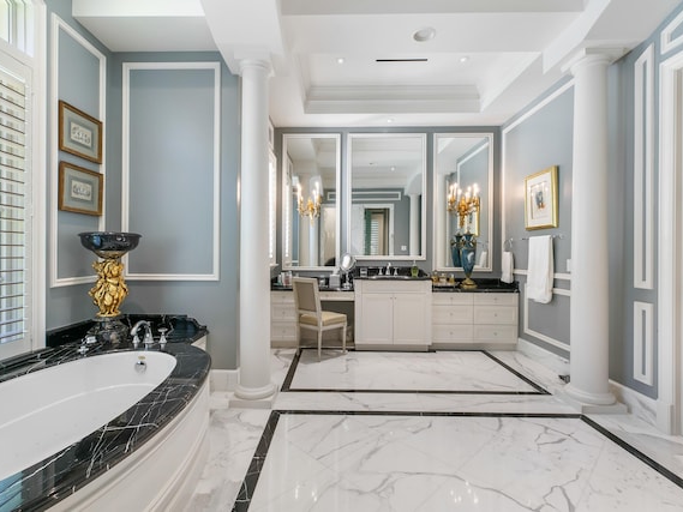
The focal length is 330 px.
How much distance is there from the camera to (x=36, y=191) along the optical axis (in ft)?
6.82

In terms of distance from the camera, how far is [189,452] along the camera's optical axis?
5.17 ft

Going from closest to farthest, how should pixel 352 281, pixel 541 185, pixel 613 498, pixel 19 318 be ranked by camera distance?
pixel 613 498 → pixel 19 318 → pixel 541 185 → pixel 352 281

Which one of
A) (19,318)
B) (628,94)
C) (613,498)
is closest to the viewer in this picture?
(613,498)

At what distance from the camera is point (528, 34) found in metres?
2.64

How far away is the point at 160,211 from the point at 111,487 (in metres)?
2.25

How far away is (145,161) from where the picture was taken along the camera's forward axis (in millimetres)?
2809

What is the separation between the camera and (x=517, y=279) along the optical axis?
4.12 m

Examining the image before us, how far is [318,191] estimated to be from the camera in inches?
179

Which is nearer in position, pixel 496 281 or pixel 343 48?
pixel 343 48

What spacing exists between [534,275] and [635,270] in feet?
3.68

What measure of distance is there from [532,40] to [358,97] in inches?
73.7

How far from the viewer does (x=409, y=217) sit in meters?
4.53

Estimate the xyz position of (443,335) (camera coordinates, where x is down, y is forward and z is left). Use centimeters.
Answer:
(95, 405, -122)

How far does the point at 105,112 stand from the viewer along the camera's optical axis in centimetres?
272

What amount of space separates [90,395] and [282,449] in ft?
4.05

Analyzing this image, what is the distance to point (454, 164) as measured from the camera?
4549 millimetres

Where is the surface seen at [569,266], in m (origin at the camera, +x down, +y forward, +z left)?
(0.10, 3.18, -2.12)

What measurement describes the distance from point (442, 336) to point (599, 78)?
283 centimetres

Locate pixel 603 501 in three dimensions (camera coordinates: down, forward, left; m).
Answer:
(1.16, 1.62, -1.24)

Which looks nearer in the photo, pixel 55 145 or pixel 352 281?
pixel 55 145

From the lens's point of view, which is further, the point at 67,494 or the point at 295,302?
the point at 295,302

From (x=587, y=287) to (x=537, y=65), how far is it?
6.65ft
